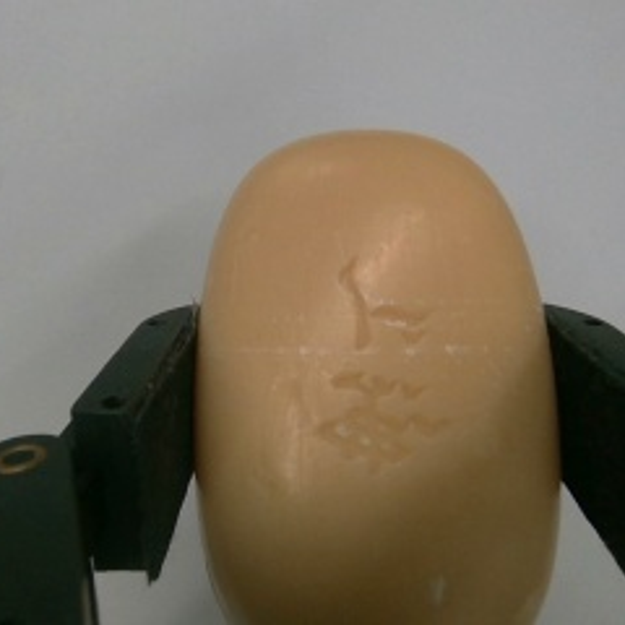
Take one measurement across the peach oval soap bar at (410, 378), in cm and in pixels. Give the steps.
Physical span ≈ 5.0 cm
Opposite edges: (199, 378), (550, 378)
Span in the image = 550 - 199 = 351 px
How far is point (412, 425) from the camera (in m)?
0.07
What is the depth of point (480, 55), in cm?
19.4
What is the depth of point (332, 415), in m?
0.07
